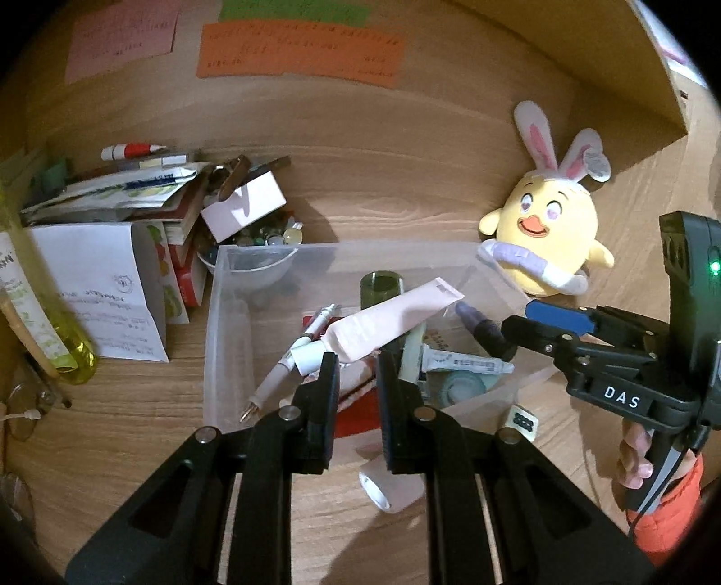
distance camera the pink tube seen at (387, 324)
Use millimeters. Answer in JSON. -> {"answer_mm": 207}
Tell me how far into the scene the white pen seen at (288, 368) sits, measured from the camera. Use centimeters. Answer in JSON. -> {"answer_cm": 18.9}
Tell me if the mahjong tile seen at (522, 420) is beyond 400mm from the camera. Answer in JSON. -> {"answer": false}
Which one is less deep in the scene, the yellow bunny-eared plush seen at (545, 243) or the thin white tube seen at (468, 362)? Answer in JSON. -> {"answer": "thin white tube"}
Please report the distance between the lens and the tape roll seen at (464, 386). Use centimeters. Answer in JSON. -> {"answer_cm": 20.5}
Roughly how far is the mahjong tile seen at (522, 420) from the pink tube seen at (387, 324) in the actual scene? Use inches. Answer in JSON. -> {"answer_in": 5.8}
